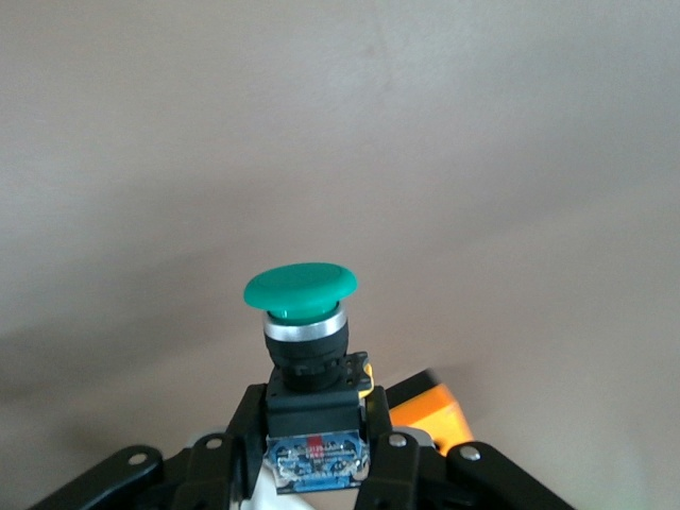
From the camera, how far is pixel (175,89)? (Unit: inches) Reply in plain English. I'd estimate 12.8 inches.
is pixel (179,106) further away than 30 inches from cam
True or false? false
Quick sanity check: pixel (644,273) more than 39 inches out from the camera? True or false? false
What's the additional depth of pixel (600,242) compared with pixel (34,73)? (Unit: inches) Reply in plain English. 5.0 inches behind.
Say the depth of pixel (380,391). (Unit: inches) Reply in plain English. It's about 6.1 inches away.
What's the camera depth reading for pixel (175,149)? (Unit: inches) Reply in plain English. Approximately 13.3 inches.
